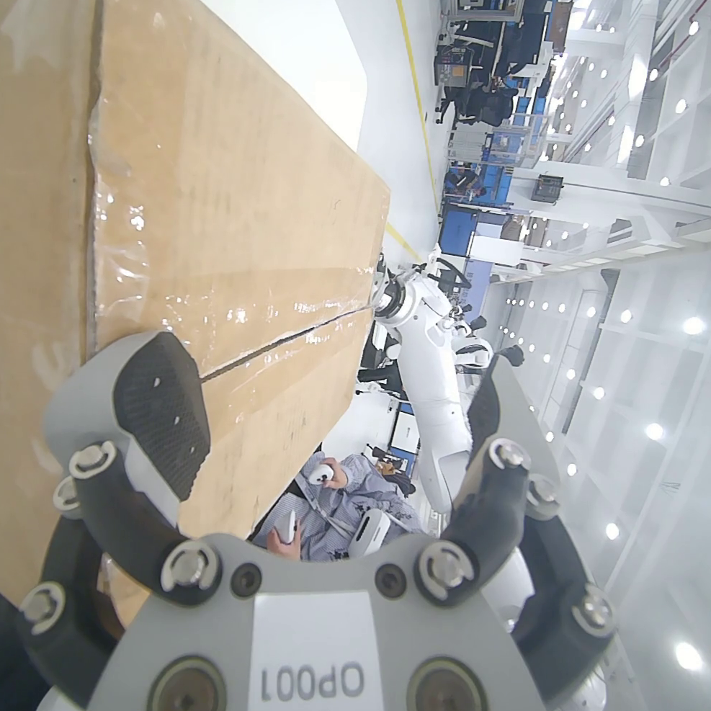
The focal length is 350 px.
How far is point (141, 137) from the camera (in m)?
0.081
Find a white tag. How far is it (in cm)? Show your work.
Location: (316, 671)
Edges: (251, 658), (378, 658)
Apparent size = 378 - 251 = 127 px
True size ≈ 1.9 cm
Distance = focal length * true size / apparent size = 350 * 1.9 / 127 = 5.2 cm
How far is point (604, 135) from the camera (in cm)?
609.3
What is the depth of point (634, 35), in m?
4.817
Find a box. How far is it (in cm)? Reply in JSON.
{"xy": [99, 167], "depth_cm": 7.3}
